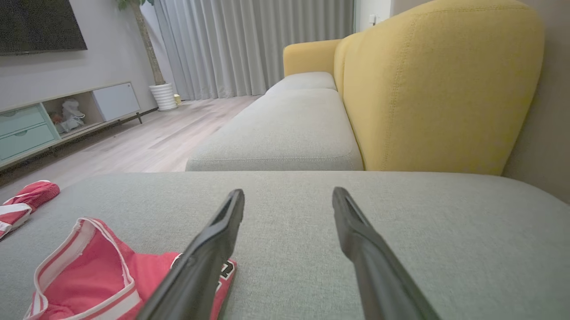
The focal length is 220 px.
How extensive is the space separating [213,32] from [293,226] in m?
4.072

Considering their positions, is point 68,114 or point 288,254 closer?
point 288,254

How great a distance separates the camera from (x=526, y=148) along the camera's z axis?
18.08 inches

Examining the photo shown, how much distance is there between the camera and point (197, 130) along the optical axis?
87.11 inches

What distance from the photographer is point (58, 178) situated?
4.958 ft

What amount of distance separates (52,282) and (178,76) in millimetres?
4399

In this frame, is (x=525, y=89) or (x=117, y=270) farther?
(x=525, y=89)

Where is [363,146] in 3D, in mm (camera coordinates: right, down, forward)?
(241, -99, 678)

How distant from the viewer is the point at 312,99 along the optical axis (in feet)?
3.807

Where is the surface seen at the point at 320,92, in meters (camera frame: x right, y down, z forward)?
(0.221, -0.535, 1.362)

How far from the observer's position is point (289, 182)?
42.8 centimetres

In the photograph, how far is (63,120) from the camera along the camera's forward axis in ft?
6.807

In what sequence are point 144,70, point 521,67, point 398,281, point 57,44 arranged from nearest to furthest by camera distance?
1. point 398,281
2. point 521,67
3. point 57,44
4. point 144,70

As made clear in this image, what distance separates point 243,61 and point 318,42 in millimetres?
1486

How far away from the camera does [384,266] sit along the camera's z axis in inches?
2.60

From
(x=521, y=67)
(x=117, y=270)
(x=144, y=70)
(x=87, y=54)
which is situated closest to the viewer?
(x=117, y=270)

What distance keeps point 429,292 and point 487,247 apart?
0.362 feet

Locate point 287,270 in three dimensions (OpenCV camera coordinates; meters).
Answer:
(0.002, 0.105, 0.249)

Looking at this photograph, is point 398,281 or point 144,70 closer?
point 398,281

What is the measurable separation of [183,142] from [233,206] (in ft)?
6.715

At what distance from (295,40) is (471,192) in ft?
11.935

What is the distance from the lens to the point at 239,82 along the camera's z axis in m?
3.737

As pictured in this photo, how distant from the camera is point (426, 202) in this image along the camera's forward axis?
1.104ft
